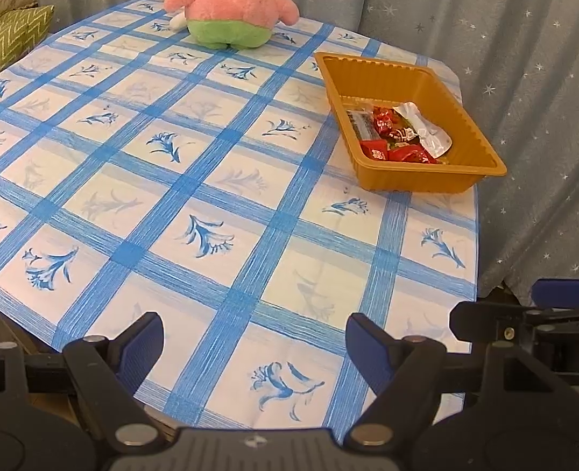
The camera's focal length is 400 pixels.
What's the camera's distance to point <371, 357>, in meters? ~0.117 meters
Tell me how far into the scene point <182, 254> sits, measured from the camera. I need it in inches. ~14.9 inches
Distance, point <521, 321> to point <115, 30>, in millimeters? ~843 millimeters
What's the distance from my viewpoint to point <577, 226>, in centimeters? ~108.7 centimeters
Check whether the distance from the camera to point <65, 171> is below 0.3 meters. no
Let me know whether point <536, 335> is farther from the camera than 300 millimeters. no
